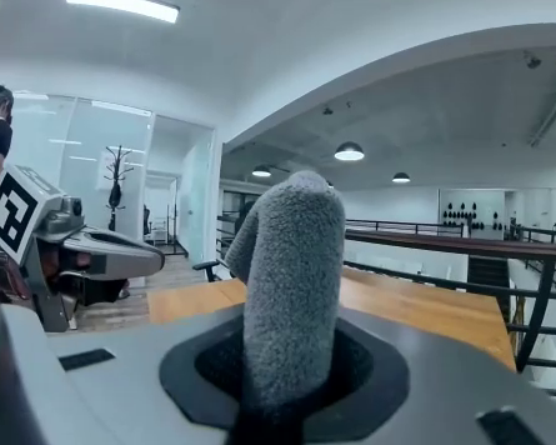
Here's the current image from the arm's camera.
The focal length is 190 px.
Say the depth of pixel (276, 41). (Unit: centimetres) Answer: It's roughly 192.1 centimetres from the lens.
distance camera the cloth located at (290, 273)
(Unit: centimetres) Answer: Looks like 6.7 centimetres.
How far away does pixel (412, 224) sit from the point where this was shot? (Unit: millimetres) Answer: Depth: 4879 millimetres.
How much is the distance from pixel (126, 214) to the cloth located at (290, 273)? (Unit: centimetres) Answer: They're about 295.6 centimetres apart.
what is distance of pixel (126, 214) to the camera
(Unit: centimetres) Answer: Its depth is about 219.9 centimetres.
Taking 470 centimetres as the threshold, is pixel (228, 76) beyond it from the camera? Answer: no
